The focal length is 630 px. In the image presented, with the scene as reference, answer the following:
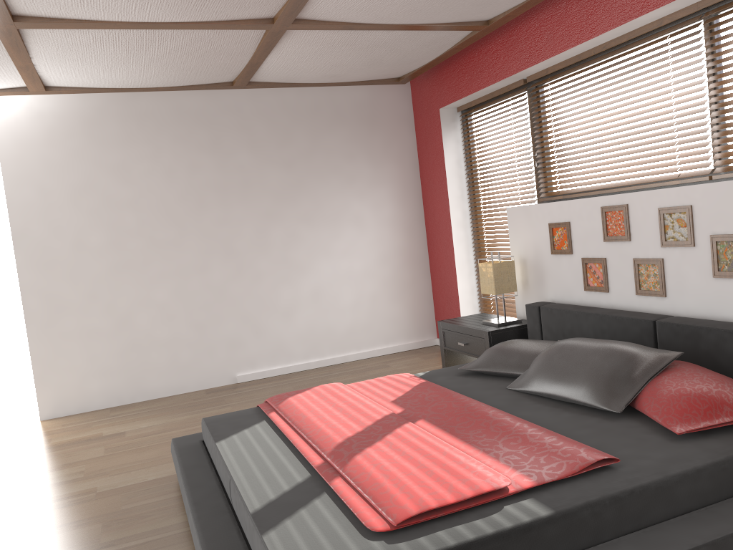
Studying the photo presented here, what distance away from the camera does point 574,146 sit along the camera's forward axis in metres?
4.17

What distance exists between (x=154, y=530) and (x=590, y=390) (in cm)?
194

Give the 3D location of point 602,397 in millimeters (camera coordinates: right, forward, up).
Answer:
(964, 2596, -502)

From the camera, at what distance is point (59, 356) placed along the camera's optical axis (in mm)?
4844

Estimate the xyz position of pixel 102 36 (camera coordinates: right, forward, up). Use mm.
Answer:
(-1429, 3439, 1289)

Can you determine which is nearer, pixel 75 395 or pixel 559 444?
pixel 559 444

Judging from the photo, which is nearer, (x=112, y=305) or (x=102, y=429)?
(x=102, y=429)

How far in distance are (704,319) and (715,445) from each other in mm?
1074

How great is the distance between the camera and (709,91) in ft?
10.6

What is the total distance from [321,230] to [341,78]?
4.32ft

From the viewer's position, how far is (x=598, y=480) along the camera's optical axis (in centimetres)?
199

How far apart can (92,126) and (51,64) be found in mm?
1101

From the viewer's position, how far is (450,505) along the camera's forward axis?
187cm

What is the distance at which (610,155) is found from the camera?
389cm

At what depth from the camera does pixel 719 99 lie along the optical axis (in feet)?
10.3

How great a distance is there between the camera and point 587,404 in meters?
2.64

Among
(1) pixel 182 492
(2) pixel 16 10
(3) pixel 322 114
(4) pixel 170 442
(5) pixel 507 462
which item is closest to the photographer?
(5) pixel 507 462

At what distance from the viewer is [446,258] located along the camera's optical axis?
563 cm

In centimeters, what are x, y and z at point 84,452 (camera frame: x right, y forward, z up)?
(-173, 389, -109)

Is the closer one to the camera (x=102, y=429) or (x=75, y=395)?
(x=102, y=429)

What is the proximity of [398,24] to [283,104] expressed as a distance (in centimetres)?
182

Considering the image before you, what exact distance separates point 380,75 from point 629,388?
132 inches

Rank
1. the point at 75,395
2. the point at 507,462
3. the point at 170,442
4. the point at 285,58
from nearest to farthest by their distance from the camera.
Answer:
the point at 507,462, the point at 170,442, the point at 285,58, the point at 75,395
